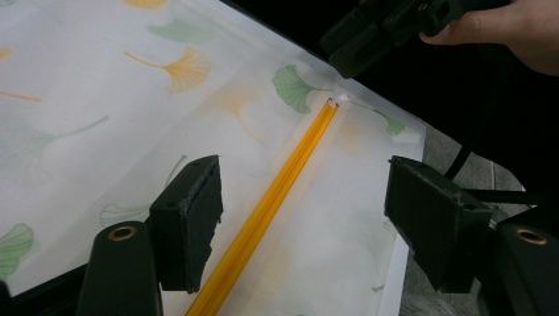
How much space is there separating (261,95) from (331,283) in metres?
0.147

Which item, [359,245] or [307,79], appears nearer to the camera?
[359,245]

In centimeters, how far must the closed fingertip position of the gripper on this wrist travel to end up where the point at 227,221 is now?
6.9

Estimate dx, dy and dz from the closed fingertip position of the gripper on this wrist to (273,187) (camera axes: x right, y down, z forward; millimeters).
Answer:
(-14, 12, 72)

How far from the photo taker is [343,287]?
0.536 ft

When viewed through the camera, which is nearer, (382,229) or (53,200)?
(53,200)

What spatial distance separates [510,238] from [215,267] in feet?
0.413

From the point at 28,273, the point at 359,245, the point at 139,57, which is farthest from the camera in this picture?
the point at 139,57

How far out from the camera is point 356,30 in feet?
0.753

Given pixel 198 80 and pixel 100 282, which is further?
pixel 198 80

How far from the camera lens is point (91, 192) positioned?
0.491 ft

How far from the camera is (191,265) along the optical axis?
0.072 metres

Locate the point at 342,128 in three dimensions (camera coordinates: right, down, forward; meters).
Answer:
(0.052, -0.025, 0.240)

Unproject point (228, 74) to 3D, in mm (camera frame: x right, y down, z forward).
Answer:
(-42, -69, 234)

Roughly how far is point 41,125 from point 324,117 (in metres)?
0.191

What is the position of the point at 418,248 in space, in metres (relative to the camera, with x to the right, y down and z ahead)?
(0.040, 0.026, 0.083)

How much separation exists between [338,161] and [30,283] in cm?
18.4

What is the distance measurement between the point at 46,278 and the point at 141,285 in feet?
0.360

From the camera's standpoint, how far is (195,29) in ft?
0.839

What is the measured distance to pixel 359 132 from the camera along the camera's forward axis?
0.799 ft

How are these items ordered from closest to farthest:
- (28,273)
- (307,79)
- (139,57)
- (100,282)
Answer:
(100,282) < (28,273) < (139,57) < (307,79)

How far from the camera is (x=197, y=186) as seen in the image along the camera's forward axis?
3.12 inches

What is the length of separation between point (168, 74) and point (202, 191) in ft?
0.541

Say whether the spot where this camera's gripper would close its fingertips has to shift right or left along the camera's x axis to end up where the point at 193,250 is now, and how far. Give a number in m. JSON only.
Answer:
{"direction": "left", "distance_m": 0.032}

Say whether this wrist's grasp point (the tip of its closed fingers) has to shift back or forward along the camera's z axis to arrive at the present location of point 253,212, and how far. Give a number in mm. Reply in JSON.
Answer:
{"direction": "forward", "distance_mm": 58}

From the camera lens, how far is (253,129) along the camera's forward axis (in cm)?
20.8

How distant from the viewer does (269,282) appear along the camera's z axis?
152 millimetres
